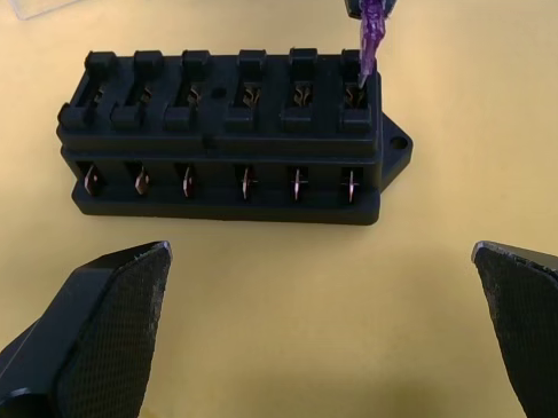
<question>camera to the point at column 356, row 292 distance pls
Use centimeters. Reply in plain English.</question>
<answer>The depth is 12.3 cm.</answer>
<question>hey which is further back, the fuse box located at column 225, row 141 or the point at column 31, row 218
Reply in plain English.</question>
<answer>The point at column 31, row 218.</answer>
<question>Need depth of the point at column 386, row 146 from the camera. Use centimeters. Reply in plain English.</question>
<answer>I'd say 13.9 cm.</answer>
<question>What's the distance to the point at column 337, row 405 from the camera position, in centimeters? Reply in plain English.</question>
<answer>10.6 cm or so.</answer>
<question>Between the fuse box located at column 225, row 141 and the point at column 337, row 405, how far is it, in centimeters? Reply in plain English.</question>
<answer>About 7.3 cm apart.</answer>
